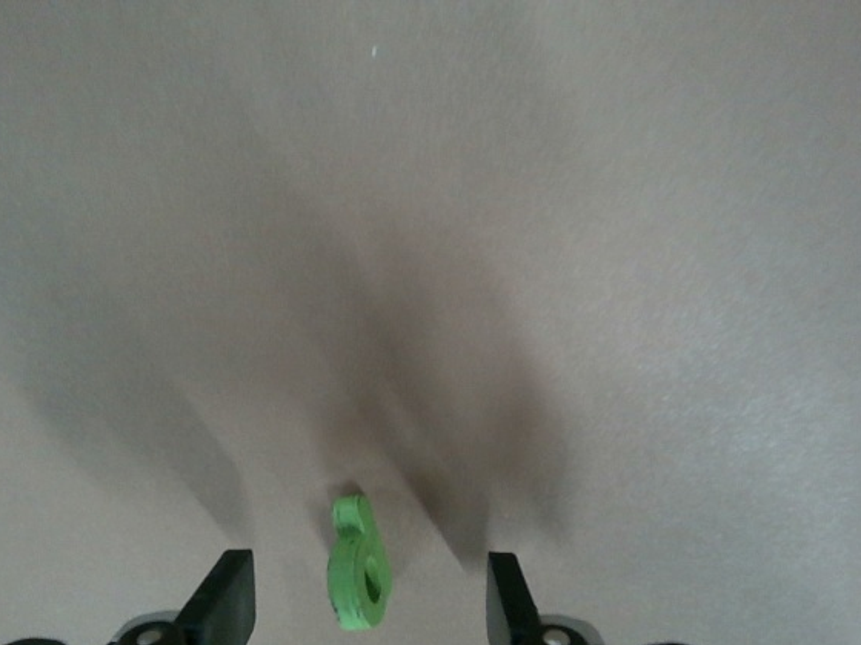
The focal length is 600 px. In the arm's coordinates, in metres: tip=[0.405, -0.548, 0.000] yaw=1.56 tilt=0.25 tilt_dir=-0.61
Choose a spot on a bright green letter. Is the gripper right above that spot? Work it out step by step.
Bright green letter: pixel (360, 565)
Where the gripper would land: (368, 600)
Error right in the picture ≈ 0.000 m
Error up in the picture ≈ 0.015 m
Picture right, in the arm's axes = (cos(yaw), sin(yaw)) = (cos(1.56), sin(1.56)) = (0.011, 1.000)
Picture up, in the arm's axes = (-sin(yaw), cos(yaw)) = (-1.000, 0.011)
Move = error right × picture right + error up × picture up = 0.000 × (0.011, 1.000) + 0.015 × (-1.000, 0.011) = (-0.015, 0.000) m
New position = tip + move = (0.405, -0.548) + (-0.015, 0.000) = (0.390, -0.548) m
Length of the move = √((-0.015)² + 0.000²) = 0.015 m
Lined up (within 0.02 m)? 0.015 < 0.02, so yes
